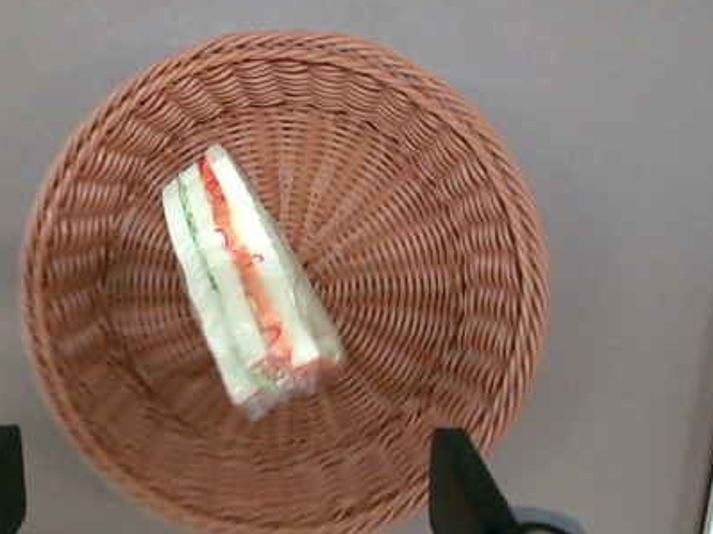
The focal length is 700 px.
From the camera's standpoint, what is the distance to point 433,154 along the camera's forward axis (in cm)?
40.4

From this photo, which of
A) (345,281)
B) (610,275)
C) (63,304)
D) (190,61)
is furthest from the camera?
(610,275)

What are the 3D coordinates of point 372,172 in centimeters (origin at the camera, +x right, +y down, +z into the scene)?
(0.9, -5.7, 41.7)

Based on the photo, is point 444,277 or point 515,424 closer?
point 444,277

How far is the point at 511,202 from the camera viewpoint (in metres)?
0.381

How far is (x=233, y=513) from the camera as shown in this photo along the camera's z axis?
0.410 m

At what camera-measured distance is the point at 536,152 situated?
0.440 m

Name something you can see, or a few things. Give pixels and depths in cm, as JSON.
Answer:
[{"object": "basket", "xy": [420, 138], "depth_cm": 40.2}]

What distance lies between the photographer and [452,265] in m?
0.431

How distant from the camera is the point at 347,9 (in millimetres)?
413

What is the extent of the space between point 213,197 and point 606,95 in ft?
0.825

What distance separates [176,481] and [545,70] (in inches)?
13.15

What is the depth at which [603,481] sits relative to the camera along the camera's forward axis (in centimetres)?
48.3

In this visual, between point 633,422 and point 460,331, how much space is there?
138 millimetres

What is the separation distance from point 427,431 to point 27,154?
29.7cm

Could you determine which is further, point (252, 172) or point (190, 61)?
point (252, 172)

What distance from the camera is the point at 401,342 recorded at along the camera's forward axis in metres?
0.434

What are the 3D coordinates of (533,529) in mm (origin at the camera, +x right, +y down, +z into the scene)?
(27, 40, 113)
